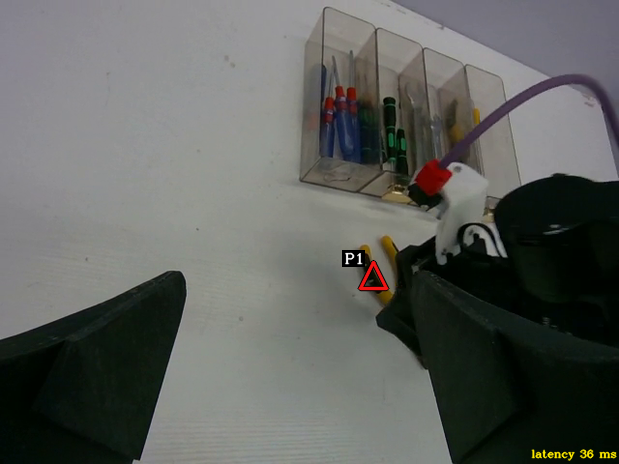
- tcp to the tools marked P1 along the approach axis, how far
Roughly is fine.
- 6 inches ahead.
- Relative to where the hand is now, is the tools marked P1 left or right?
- That's right.
